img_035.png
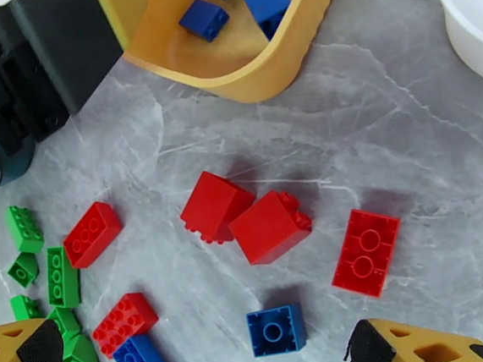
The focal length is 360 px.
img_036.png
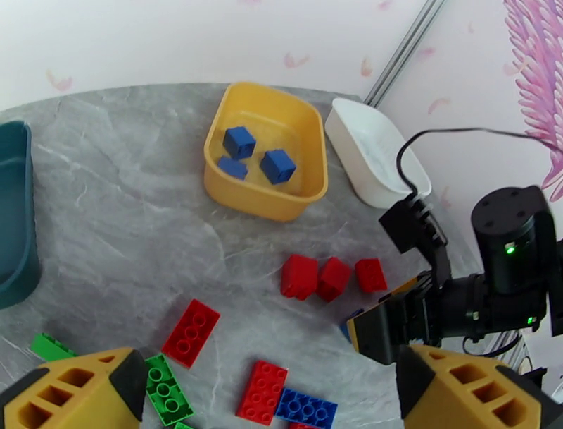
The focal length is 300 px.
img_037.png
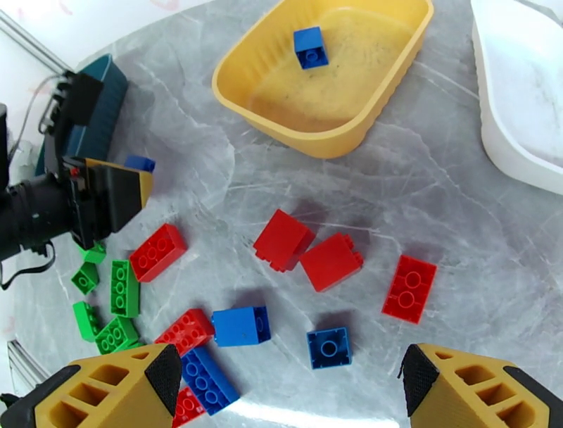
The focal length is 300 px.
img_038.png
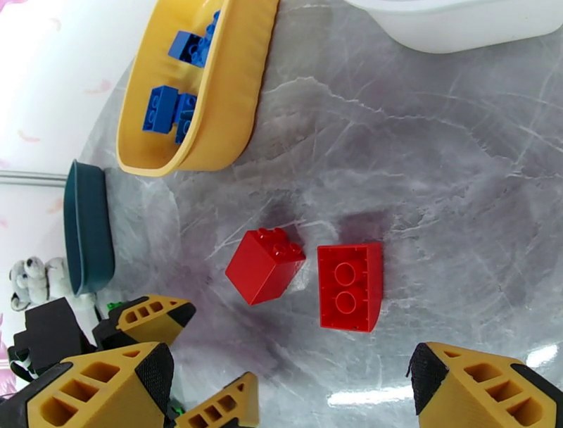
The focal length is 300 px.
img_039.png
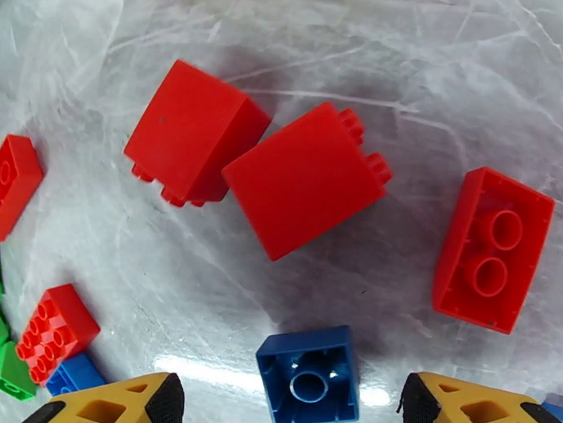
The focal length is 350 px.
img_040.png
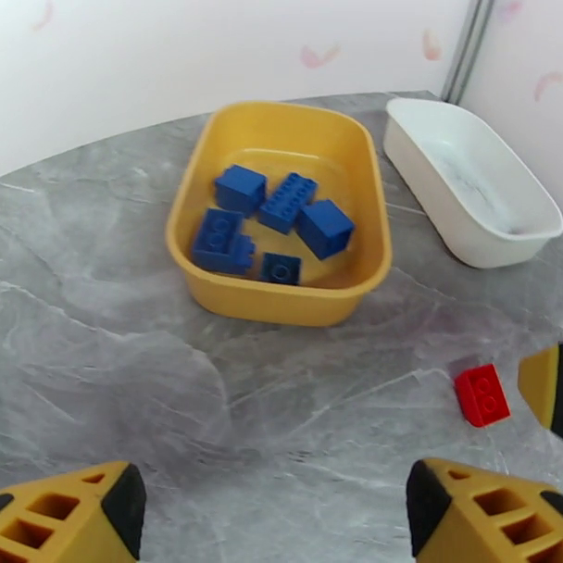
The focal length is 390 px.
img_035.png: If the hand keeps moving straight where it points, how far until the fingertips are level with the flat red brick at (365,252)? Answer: 0.088 m
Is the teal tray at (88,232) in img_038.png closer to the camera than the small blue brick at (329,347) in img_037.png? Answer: nope
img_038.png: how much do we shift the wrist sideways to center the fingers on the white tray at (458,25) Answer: 0.080 m to the right
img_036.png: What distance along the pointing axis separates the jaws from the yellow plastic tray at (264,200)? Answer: 0.265 m
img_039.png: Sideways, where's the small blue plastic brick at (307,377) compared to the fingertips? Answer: 0.005 m to the right
